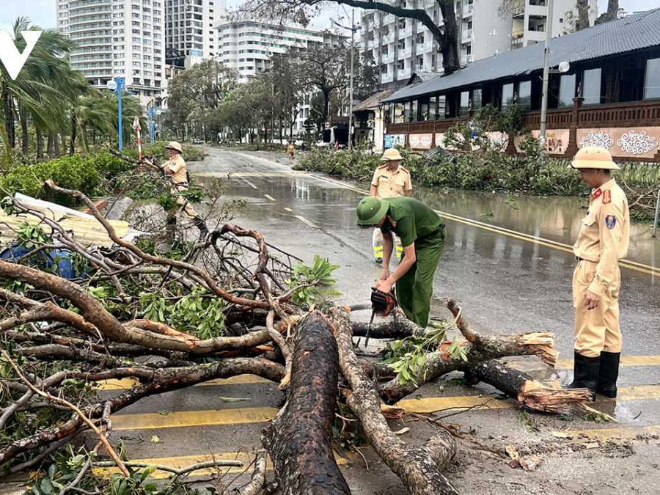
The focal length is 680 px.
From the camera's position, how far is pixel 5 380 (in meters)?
3.50

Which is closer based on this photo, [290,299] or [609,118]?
[290,299]

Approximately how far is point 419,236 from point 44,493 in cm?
341

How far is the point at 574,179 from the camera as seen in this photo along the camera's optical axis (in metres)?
19.8

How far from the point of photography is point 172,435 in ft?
13.0

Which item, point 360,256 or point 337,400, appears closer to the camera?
point 337,400

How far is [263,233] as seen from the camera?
12.4m

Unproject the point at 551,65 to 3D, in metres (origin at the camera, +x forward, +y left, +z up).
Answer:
(24.88, -7.97, 6.55)

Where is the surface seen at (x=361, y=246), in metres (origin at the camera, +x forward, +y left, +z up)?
(11.20, -0.51, 0.02)

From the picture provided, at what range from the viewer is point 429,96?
124ft

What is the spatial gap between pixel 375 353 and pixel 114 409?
93.8 inches

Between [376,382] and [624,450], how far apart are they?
1.47 m

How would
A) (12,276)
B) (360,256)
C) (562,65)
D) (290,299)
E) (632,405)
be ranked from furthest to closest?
(562,65)
(360,256)
(290,299)
(632,405)
(12,276)

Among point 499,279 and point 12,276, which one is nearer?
point 12,276

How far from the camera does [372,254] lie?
34.0 feet

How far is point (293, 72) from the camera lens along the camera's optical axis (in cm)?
7191

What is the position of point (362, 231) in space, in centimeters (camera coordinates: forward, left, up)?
(1289, -61, 30)

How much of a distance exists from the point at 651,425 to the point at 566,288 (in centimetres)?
401

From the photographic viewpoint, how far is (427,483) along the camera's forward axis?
2915 mm

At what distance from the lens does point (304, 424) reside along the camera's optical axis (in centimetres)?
327

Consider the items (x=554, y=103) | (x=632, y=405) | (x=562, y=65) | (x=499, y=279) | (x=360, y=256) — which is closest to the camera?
(x=632, y=405)

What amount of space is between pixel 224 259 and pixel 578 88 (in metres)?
22.0

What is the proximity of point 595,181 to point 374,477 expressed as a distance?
8.48ft
